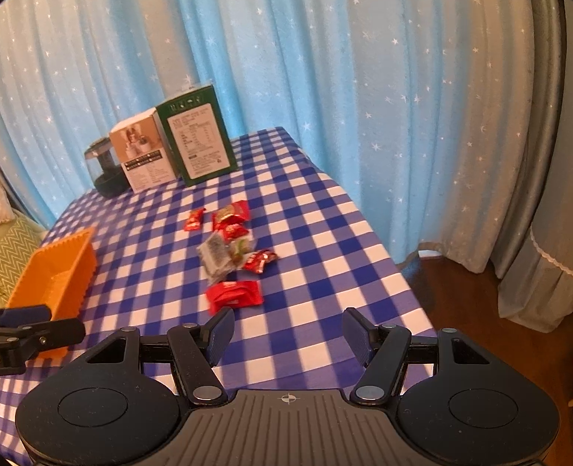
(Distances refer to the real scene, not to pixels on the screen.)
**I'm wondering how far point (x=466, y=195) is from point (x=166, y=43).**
1199 mm

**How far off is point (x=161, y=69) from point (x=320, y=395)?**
875 mm

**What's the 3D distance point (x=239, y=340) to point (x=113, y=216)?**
507 mm

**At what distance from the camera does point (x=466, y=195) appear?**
966 mm

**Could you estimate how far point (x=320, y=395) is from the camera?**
55 mm

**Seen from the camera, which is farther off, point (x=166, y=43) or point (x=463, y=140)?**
Point (x=463, y=140)

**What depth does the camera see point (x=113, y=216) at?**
587 mm

